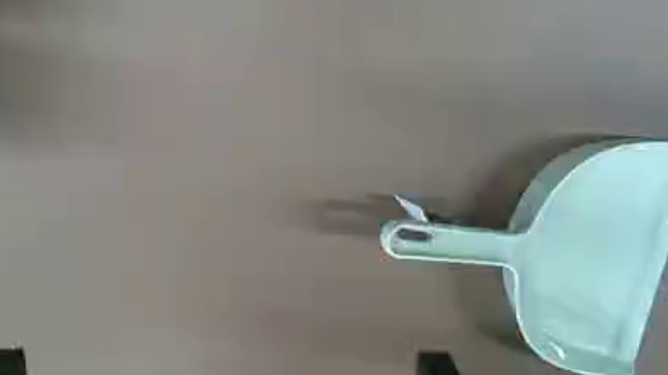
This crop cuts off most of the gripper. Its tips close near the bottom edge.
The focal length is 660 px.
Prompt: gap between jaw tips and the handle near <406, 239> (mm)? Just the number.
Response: 423

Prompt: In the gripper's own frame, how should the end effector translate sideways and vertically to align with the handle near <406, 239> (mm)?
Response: right 125 and down 77

